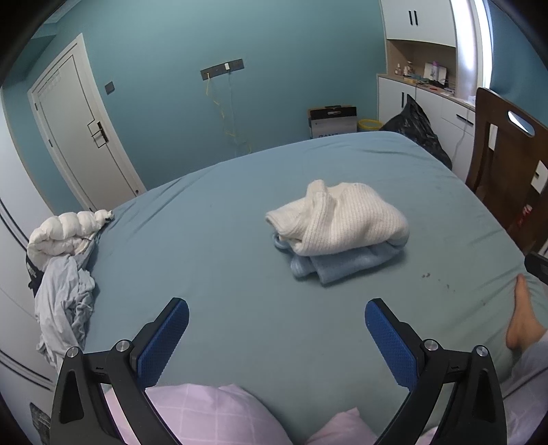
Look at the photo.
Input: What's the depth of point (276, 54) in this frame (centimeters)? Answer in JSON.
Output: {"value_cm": 120.3}
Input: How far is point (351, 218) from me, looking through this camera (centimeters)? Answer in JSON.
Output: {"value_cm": 37.4}
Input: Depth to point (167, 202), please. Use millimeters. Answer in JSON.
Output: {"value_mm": 814}
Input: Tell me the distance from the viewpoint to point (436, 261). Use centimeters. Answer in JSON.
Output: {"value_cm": 44.0}
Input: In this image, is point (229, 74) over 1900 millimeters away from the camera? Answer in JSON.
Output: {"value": false}
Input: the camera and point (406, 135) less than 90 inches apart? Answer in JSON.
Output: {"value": true}
